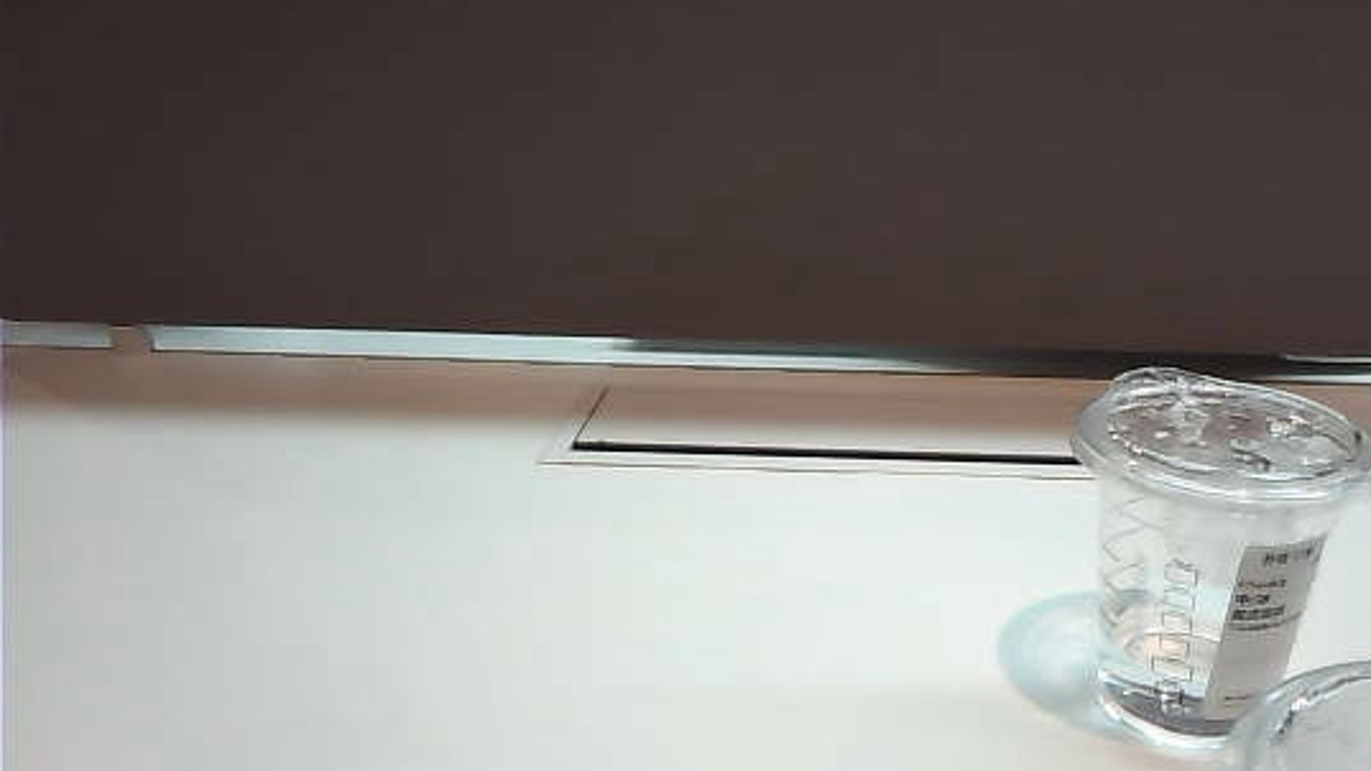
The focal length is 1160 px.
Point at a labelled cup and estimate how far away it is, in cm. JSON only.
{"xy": [1229, 478], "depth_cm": 35.5}
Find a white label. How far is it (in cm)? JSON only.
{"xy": [1272, 573], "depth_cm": 36.7}
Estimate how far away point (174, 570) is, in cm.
50.1
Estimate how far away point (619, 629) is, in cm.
46.7
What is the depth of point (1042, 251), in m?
0.69
